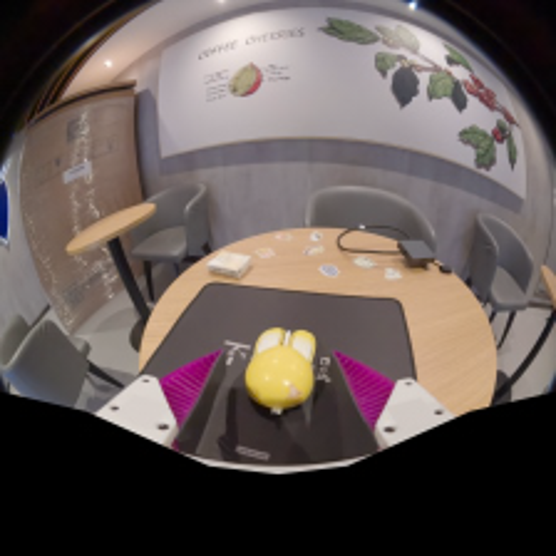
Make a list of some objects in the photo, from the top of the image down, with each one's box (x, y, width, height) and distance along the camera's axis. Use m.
1. gray chair: [129, 184, 82, 116]; 1.555 m
2. gray chair: [305, 186, 132, 67]; 1.050 m
3. black power adapter: [397, 241, 37, 27]; 0.344 m
4. white small box: [208, 251, 43, 27]; 0.363 m
5. small sticker: [352, 256, 23, 12]; 0.384 m
6. small sticker: [320, 266, 20, 12]; 0.363 m
7. small sticker: [385, 268, 17, 12]; 0.347 m
8. black mat: [144, 283, 271, 181]; 0.157 m
9. yellow computer mouse: [246, 328, 69, 87]; 0.165 m

